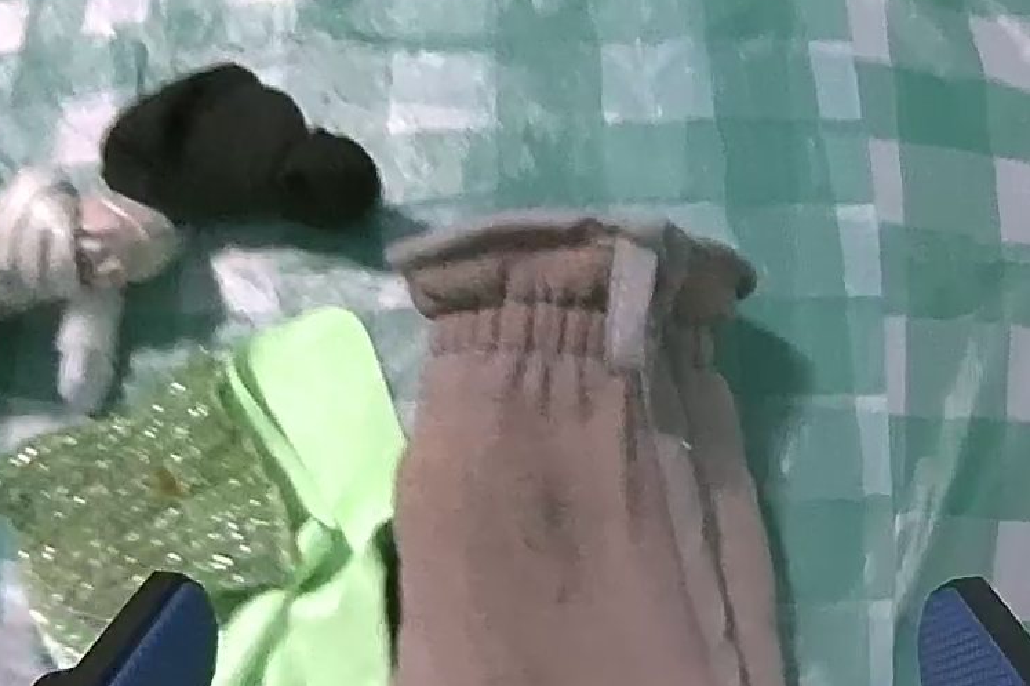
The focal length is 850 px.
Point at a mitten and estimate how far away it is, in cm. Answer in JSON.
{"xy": [590, 628], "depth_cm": 19.5}
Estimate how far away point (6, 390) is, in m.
0.26
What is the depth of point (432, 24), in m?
0.28
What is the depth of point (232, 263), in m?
0.27
